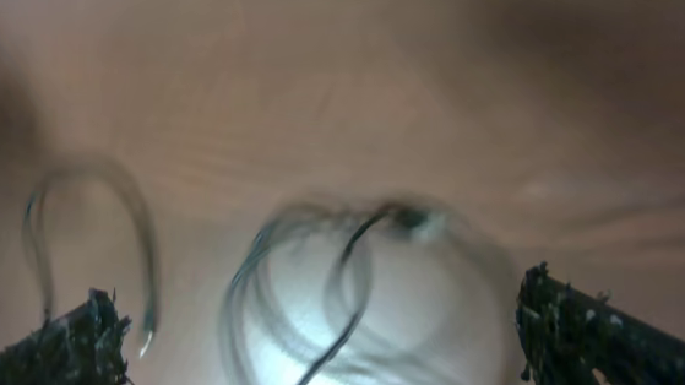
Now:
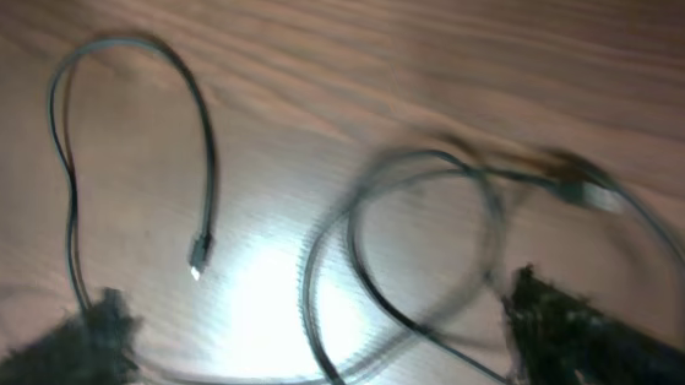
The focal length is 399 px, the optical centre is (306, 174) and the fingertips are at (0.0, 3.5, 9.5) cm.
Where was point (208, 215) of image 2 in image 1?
[152, 297]
